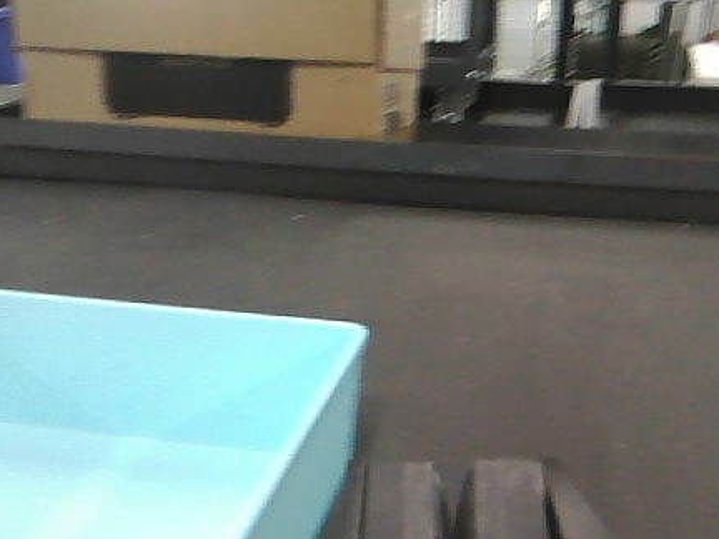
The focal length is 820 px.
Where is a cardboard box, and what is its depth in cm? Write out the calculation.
Position in the image: (257, 37)
Endpoints: (17, 33), (421, 42)
Apparent size = √((421 − 17)² + (42 − 33)²) = 404 px
Physical size ≈ 50.7 cm
Depth = focal length × physical size ÷ apparent size = 820 × 50.7 ÷ 404 = 102.9 cm
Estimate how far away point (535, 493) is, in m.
0.103
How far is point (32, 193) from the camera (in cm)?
104.8
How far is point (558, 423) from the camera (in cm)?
58.6
